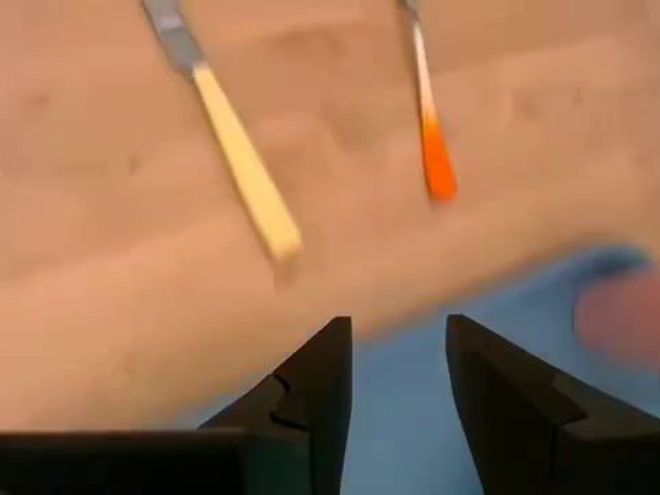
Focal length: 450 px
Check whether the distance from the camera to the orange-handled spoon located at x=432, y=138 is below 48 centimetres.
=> yes
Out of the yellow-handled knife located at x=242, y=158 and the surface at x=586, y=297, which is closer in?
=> the yellow-handled knife located at x=242, y=158
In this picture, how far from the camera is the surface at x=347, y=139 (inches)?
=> about 11 inches
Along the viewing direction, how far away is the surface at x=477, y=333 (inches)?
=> about 4 inches
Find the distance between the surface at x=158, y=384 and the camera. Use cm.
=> about 23 centimetres
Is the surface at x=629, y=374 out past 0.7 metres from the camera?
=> no
